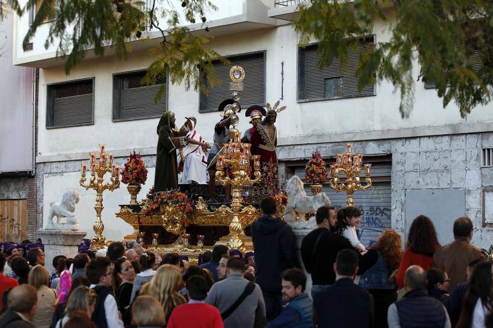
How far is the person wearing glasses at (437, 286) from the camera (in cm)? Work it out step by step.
Opposite edges: (430, 268), (444, 304)
True size ≈ 36.3 cm
Apparent size = sqrt((444 - 430)^2 + (304 - 268)^2) = 39 px
Focal length ≈ 870 px
Depth = focal length * true size / apparent size = 870 * 36.3 / 39 = 809.8 cm
